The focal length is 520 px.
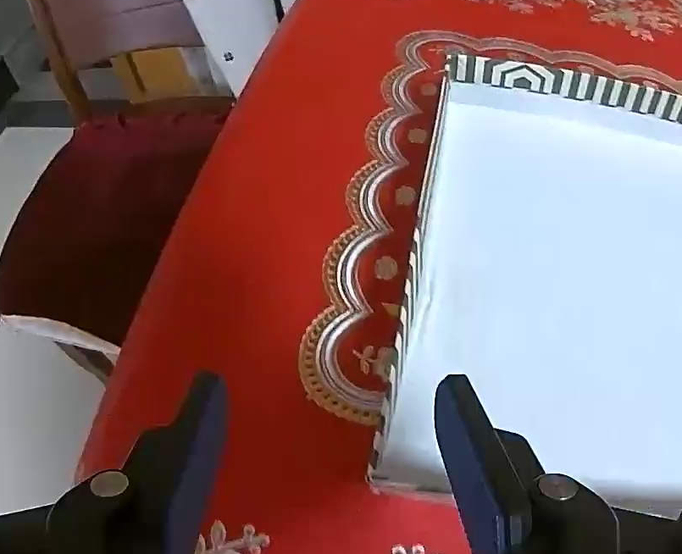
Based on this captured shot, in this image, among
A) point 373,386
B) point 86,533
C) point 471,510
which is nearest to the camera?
point 86,533

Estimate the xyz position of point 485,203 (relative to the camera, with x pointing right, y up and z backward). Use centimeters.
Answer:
(7.2, 3.6, -25.0)

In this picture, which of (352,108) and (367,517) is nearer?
(367,517)

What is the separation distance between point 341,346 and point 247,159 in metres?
0.126

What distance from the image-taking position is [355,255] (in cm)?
24.4

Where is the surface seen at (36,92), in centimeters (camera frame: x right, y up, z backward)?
(-115.3, 69.3, -164.7)

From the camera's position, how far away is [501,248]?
0.236 m

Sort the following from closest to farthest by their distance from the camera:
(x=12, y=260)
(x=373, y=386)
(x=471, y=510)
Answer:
(x=471, y=510), (x=373, y=386), (x=12, y=260)

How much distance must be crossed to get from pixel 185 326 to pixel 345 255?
81mm

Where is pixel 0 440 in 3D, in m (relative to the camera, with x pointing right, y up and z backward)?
(-0.761, -0.372, -0.951)

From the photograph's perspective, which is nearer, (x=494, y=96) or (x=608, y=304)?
(x=608, y=304)

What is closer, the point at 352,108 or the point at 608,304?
the point at 608,304

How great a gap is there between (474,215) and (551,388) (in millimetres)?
92

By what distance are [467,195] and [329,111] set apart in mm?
101

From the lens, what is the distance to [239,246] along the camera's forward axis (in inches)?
9.93

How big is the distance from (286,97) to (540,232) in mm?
174

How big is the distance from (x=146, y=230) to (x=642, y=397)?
2.042 feet

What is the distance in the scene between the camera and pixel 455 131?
27.7cm

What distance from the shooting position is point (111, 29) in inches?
28.29

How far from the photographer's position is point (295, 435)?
201 millimetres

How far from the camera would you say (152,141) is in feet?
2.499

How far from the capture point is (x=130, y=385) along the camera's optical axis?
218mm

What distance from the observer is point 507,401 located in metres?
0.198
